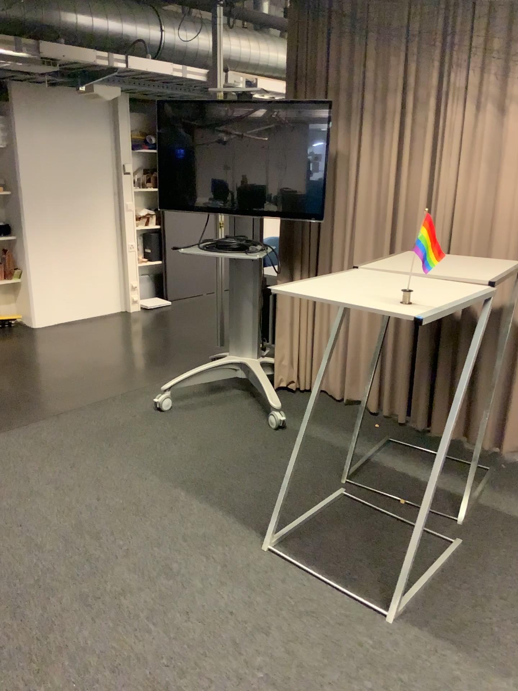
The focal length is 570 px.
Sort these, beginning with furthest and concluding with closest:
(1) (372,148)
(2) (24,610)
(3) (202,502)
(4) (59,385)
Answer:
(4) (59,385)
(1) (372,148)
(3) (202,502)
(2) (24,610)

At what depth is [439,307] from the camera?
6.08 feet

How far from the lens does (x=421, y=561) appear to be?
89.7 inches

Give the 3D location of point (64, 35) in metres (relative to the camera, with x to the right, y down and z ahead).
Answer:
(-1.28, -2.00, 3.79)

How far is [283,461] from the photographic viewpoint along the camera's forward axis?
3.09 meters

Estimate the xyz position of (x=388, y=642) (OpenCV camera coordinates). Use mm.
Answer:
(433, 1009, 1901)

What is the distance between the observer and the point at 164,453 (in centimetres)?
312

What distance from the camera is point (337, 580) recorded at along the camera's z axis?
2172 mm

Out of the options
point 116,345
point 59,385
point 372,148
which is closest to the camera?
point 372,148

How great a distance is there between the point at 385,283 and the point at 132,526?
58.3 inches

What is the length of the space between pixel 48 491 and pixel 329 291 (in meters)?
1.70

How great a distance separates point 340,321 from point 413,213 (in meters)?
0.82

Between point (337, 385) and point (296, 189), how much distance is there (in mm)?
1314

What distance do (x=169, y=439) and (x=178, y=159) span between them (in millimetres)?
1715

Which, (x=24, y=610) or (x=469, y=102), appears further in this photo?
(x=469, y=102)

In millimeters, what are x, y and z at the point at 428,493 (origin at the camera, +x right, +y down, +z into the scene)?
(599, 546, 2006)

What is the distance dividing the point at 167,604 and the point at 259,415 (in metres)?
1.69

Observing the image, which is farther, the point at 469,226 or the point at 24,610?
the point at 469,226

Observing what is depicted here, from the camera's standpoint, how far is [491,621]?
2.00 m

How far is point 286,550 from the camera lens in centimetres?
234

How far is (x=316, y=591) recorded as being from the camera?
6.95 feet

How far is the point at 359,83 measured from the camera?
3266 mm

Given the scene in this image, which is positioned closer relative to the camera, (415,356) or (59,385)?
(415,356)
